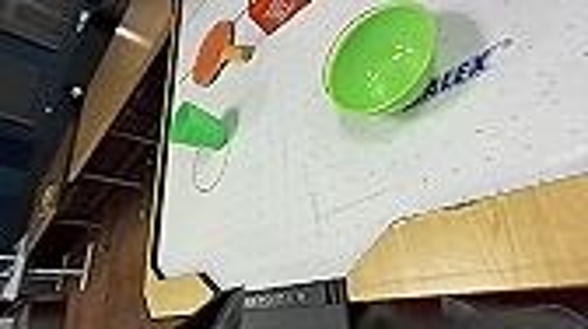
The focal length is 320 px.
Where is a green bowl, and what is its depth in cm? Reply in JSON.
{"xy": [383, 57], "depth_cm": 33.6}
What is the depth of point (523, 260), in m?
0.214
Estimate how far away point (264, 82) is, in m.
0.523
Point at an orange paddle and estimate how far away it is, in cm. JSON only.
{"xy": [218, 50], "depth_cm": 66.2}
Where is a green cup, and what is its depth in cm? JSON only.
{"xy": [197, 131], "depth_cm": 52.6}
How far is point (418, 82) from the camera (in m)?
0.269
